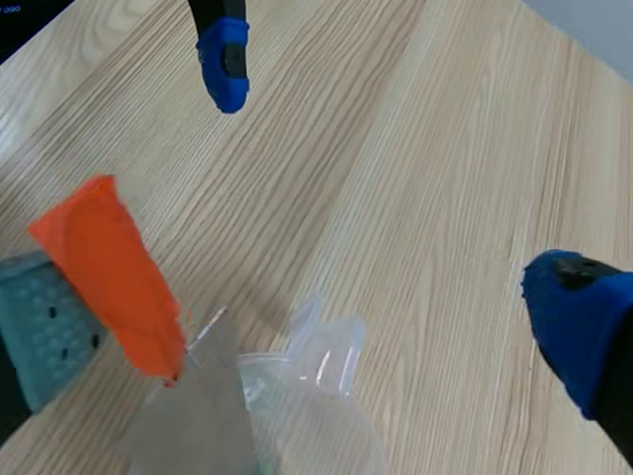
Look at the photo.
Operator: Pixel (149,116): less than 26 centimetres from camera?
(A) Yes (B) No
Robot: B
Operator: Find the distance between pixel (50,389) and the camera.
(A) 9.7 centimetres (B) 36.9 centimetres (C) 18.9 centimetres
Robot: A
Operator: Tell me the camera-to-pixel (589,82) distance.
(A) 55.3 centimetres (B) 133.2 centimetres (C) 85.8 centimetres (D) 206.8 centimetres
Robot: A
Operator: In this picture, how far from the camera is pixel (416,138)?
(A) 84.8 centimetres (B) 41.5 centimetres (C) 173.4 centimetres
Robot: B
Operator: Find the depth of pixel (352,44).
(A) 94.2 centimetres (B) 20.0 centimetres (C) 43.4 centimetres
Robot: C
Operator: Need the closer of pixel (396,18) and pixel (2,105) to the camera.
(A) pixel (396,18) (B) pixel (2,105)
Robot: B
